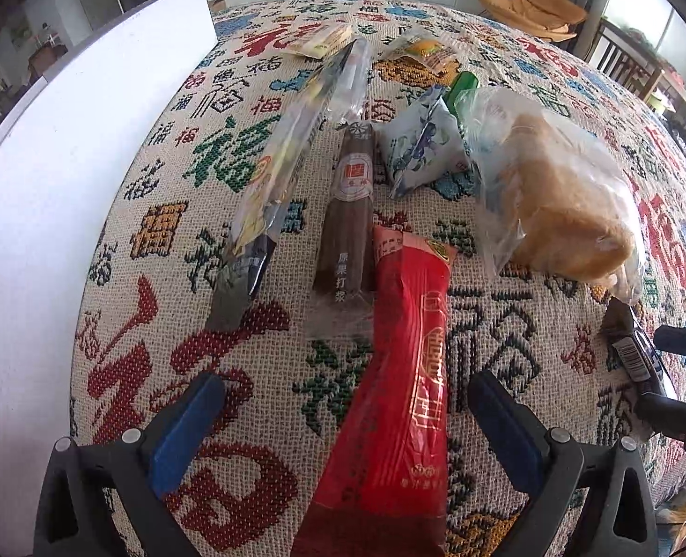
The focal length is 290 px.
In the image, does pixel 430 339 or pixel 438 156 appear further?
pixel 438 156

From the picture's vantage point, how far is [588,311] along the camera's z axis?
0.114 metres

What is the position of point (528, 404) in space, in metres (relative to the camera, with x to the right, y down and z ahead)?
(0.082, 0.055, 0.099)

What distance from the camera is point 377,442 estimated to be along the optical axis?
6.1 centimetres

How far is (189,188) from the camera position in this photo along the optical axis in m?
0.145

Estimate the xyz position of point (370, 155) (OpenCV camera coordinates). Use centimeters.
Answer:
(1.3, -5.8, 12.7)

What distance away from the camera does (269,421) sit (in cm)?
10.1

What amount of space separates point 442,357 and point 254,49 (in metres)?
0.323

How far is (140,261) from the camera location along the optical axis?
0.128 metres

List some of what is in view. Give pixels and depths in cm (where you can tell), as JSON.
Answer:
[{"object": "loaf", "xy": [560, 198], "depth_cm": 8.6}, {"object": "pale wrapped snack", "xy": [323, 40]}, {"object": "bar", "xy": [630, 348]}, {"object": "blue-and-white pouch", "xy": [417, 148], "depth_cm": 11.8}, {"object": "long clear packet", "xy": [289, 155]}, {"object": "red packet", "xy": [398, 408], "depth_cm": 6.5}]

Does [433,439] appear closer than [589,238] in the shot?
Yes

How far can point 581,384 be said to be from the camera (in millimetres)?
100

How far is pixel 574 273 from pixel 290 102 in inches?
8.07

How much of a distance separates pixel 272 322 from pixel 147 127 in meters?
0.193

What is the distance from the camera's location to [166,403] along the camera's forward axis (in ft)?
0.334

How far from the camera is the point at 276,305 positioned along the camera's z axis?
119mm

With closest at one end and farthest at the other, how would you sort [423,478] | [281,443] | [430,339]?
[423,478] → [430,339] → [281,443]
